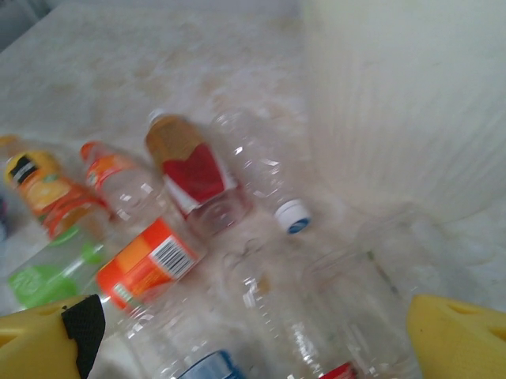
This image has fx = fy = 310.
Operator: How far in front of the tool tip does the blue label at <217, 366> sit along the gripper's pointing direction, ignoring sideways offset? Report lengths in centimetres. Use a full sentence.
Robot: The fingertips would come level with the blue label at <217, 366> after a forward move of 7.7 centimetres.
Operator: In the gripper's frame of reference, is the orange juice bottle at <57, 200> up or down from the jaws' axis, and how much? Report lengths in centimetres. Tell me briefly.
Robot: Move 7.2 centimetres down.
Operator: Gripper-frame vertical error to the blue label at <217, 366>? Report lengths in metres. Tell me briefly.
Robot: The gripper should go 0.137 metres down.
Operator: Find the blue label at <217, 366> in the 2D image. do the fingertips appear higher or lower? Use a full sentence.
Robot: The fingertips are higher in the 2D image.
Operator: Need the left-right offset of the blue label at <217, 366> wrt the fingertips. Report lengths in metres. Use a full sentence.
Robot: Laterally, the blue label at <217, 366> lies away from the gripper tips by 0.026 metres left.
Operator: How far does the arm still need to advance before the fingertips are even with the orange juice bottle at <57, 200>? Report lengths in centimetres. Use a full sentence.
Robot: The forward offset of the orange juice bottle at <57, 200> from the gripper's fingertips along the gripper's axis is 21.3 centimetres.
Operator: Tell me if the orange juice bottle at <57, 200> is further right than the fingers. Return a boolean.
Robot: false
